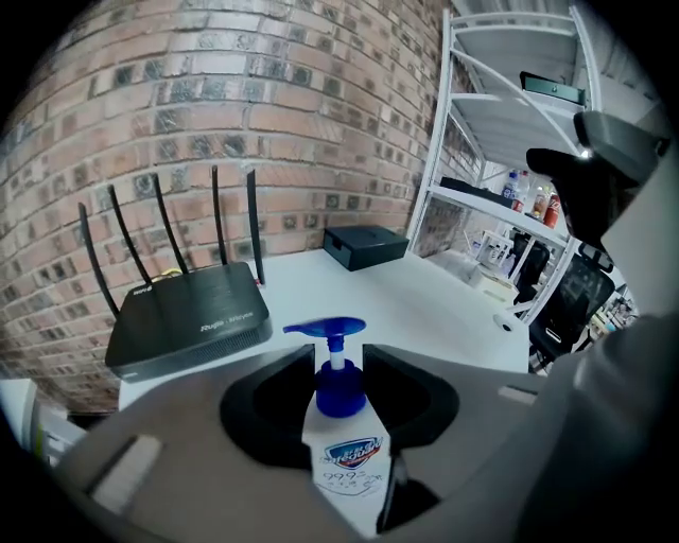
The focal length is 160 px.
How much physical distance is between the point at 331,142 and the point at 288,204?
196 mm

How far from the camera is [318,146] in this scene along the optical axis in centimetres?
34.1

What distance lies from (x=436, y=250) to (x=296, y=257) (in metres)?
1.12

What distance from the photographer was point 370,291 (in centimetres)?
35.0

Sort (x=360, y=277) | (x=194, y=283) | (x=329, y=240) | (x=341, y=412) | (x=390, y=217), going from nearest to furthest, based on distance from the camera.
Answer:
1. (x=341, y=412)
2. (x=194, y=283)
3. (x=360, y=277)
4. (x=329, y=240)
5. (x=390, y=217)

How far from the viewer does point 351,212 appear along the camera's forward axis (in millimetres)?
504

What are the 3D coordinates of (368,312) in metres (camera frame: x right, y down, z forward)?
(0.054, 0.084, 0.292)

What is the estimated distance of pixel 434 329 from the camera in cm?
26.7

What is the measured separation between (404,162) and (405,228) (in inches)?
12.17

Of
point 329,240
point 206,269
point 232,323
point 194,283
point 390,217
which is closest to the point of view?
point 232,323

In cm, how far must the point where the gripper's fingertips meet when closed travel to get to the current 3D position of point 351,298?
21.2

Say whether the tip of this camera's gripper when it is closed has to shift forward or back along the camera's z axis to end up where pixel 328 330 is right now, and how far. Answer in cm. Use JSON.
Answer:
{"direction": "back", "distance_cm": 1.9}

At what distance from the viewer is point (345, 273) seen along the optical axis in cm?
40.1

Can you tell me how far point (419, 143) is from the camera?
51.5 cm

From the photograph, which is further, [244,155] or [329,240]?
[329,240]

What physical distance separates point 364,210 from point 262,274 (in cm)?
39.9

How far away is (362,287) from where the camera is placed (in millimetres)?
357

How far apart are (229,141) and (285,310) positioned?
0.35 meters

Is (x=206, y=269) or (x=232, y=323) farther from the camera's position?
(x=206, y=269)

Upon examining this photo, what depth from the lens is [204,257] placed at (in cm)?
31.1

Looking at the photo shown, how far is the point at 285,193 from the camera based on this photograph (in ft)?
1.18

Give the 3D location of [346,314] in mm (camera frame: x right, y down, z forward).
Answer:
(12, 84, 281)

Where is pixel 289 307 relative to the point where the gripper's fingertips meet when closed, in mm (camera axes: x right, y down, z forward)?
(-99, 17, 166)

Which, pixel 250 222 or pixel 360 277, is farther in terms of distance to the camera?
pixel 360 277

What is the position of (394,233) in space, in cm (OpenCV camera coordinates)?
(18.6, -11.6, 52.7)

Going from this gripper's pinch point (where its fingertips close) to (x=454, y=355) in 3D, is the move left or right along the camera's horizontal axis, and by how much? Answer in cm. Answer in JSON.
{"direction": "right", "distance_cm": 18.5}

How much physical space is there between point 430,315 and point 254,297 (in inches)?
12.91
